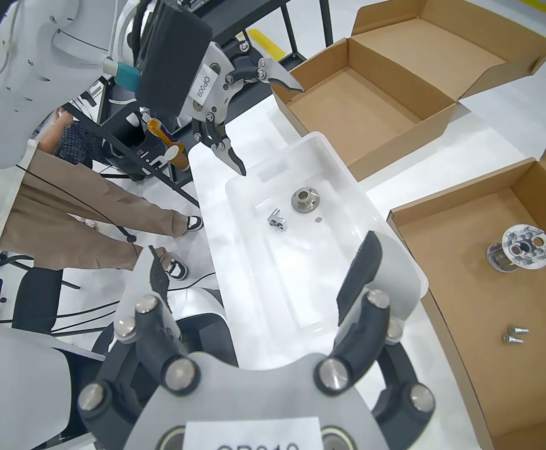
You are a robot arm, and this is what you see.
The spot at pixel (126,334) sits 2.9 in from the camera.
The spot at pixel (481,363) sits 9.5 in from the camera.
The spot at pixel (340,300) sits 3.8 in from the camera.
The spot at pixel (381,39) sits 16.9 in from the camera.
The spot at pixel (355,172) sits 14.4 in from the camera.
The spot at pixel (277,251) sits 15.9 in from the camera.
